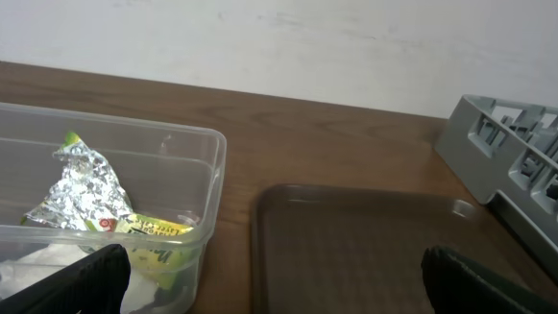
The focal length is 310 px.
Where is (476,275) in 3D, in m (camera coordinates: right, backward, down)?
(0.047, -0.074, 0.028)

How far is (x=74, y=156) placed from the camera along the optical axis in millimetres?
247

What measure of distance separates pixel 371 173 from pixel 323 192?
0.106 m

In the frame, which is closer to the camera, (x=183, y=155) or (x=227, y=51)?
(x=183, y=155)

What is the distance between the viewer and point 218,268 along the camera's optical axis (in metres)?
0.280

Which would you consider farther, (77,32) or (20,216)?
(77,32)

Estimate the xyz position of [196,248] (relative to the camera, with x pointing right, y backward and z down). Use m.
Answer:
(-0.049, -0.187, 0.055)

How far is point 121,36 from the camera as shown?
543 millimetres

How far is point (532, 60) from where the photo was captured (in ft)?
2.034

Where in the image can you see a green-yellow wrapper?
(95, 200)

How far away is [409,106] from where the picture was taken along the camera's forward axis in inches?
25.87

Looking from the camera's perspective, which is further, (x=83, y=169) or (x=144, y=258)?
(x=83, y=169)

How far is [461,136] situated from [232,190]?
14.68 inches

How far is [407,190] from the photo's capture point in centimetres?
43.1

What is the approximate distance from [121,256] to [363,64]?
589mm

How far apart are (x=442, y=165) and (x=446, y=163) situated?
0.58 inches

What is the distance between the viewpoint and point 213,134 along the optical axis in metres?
0.275

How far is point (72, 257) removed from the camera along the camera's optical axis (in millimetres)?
197
